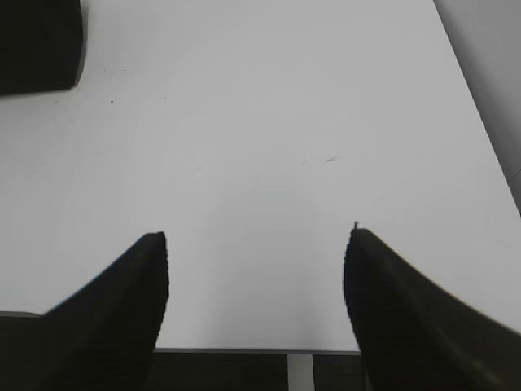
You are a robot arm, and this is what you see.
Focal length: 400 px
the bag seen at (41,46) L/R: left
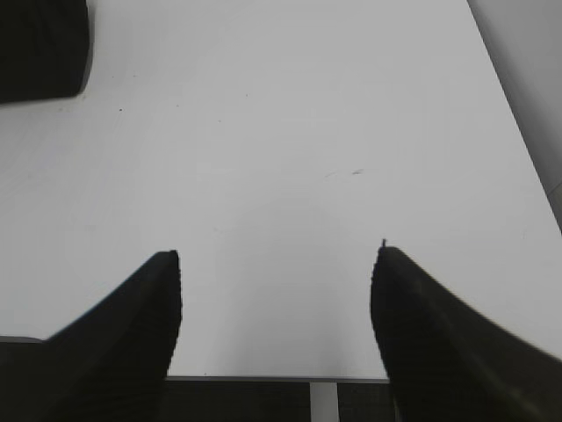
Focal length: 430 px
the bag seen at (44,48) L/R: left
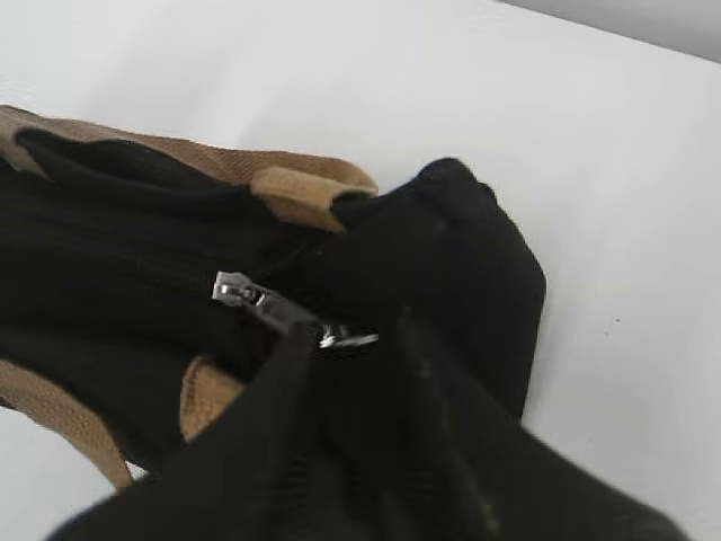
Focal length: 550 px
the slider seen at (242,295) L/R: left
